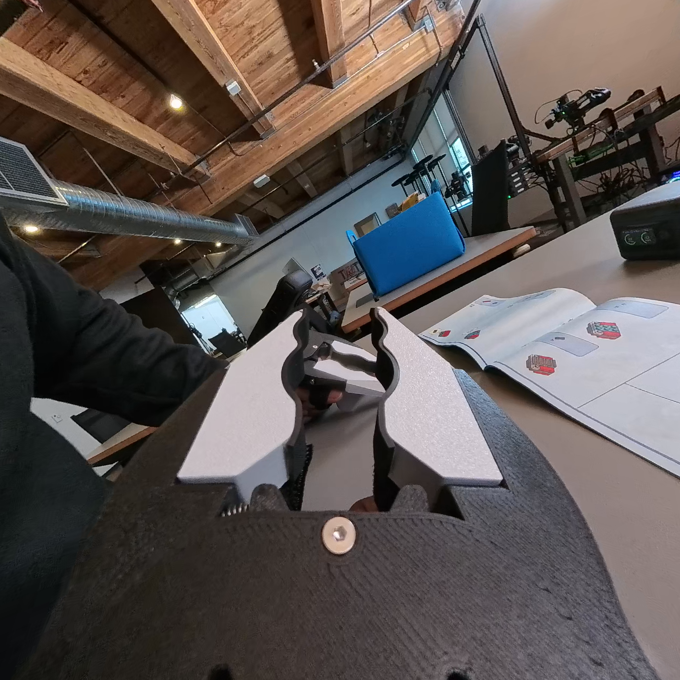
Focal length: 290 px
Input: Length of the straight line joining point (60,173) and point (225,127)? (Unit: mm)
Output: About 2016 mm.
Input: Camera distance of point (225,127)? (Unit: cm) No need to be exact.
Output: Close to 394 cm.
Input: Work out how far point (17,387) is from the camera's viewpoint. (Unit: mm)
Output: Close to 214 mm.
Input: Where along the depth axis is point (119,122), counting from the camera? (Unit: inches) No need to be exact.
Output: 110 in from the camera.
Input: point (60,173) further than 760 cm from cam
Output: No
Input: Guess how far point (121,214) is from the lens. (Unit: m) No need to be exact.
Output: It's roughly 2.93 m from the lens.
